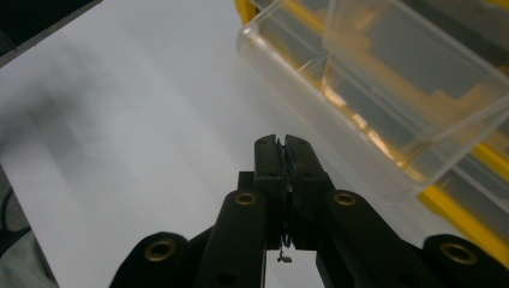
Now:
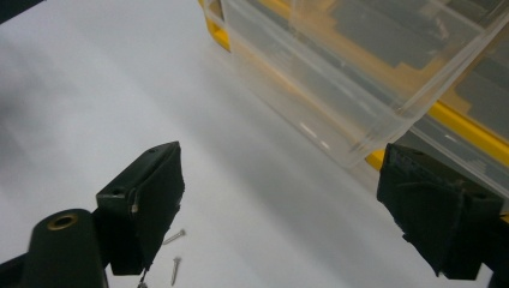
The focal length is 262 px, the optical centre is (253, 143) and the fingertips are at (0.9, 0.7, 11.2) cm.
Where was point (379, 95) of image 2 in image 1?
[412, 121]
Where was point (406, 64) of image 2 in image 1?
[442, 91]
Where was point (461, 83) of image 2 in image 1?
[505, 122]
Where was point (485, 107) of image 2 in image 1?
out of view
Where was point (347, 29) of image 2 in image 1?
[380, 51]
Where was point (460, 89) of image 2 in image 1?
[504, 127]
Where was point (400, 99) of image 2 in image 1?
[434, 128]
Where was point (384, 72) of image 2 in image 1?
[418, 100]
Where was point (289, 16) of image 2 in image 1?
[323, 35]
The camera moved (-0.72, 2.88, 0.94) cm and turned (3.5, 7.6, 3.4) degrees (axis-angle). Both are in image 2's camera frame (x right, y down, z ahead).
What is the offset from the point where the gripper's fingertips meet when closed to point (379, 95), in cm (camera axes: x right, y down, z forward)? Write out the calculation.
Same point in image 1: (412, 121)
Lens distortion: small
With the camera's turn undone = (412, 121) rotated by (-3.5, -7.6, -3.4) degrees = (366, 130)
Parallax in y = 130 - 95 = 35 px
Pixels from centre = 130 - 143 = -13 px
Depth = (focal length * move down - pixels from centre * move ahead) / parallax = (262 * 2.88 - (-13) * 0.94) / 35 = (754.56 - (-12.22)) / 35 = 766.78 / 35 = 21.9 cm
Right of the camera = (x - centre x) * depth / focal length = (379 - 253) * 21.9 / 262 = 10.5 cm
Down from the camera = (y - centre y) * depth / focal length = (95 - 143) * 21.9 / 262 = -4.0 cm
From the fingertips = (right, down, depth) - fingertips = (10.5, -4.0, 21.9) - (0.9, 0.7, 11.2) = (9.6, -4.7, 10.7) cm
Between the fingers? no
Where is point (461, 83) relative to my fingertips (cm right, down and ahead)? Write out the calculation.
Same point in image 1: (505, 122)
Lens distortion: small
With the camera's turn undone = (505, 122) rotated by (-3.5, -7.6, -3.4) degrees = (444, 127)
Parallax in y = 127 - 83 = 44 px
Pixels from centre = 127 - 143 = -16 px
Depth = (focal length * move down - pixels from centre * move ahead) / parallax = (262 * 2.88 - (-16) * 0.94) / 44 = (754.56 - (-15.04)) / 44 = 769.6 / 44 = 17.5 cm
Right of the camera = (x - centre x) * depth / focal length = (461 - 253) * 17.5 / 262 = 13.9 cm
Down from the camera = (y - centre y) * depth / focal length = (83 - 143) * 17.5 / 262 = -4.0 cm
From the fingertips = (right, down, depth) - fingertips = (13.9, -4.0, 17.5) - (0.9, 0.7, 11.2) = (13.0, -4.7, 6.3) cm
Between the fingers? no
